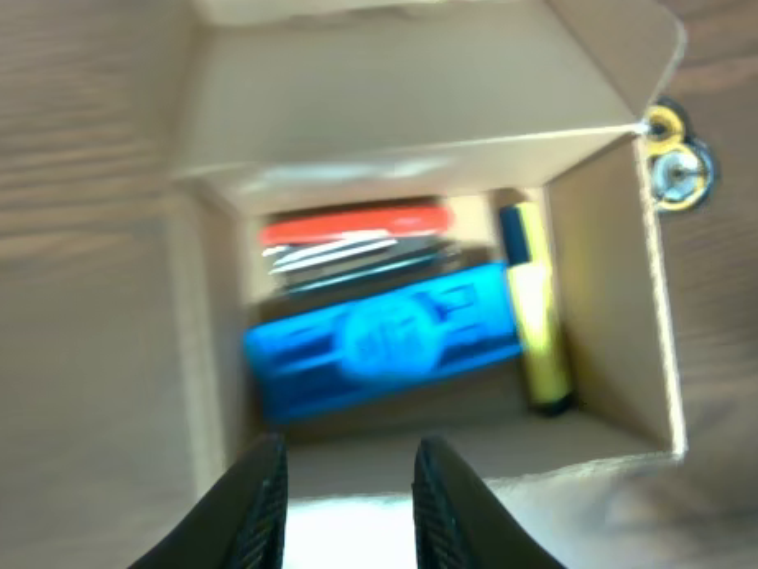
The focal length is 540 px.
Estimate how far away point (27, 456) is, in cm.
30.8
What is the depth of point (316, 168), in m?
0.22
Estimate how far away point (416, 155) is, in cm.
22.0
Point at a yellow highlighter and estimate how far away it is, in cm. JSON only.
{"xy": [523, 229], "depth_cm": 29.3}
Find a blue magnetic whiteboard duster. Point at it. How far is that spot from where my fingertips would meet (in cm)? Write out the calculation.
Where the fingertips would meet: at (340, 462), depth: about 9.5 cm
Blue magnetic whiteboard duster: at (369, 347), depth: about 28.2 cm
Forward = object depth - fingertip depth = 28.2 - 9.5 = 18.7 cm
Right of the fingertips: about 1.3 cm
Down from the fingertips: about 0.5 cm
Straight-line distance = sqrt(forward^2 + right^2 + down^2) = sqrt(18.7^2 + 1.3^2 + 0.5^2) = 18.8 cm
